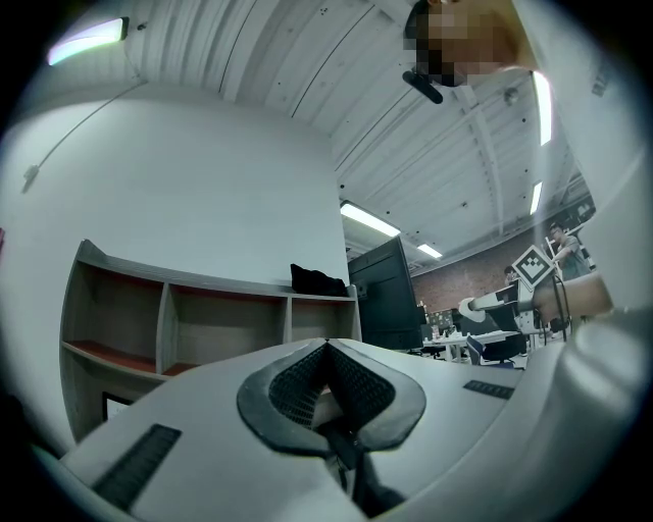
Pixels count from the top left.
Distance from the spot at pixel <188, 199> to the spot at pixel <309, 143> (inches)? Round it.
41
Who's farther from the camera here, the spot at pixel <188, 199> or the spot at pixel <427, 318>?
spot at pixel <427, 318>
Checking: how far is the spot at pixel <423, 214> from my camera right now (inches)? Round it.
101
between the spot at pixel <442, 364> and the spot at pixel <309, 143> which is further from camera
spot at pixel <309, 143>
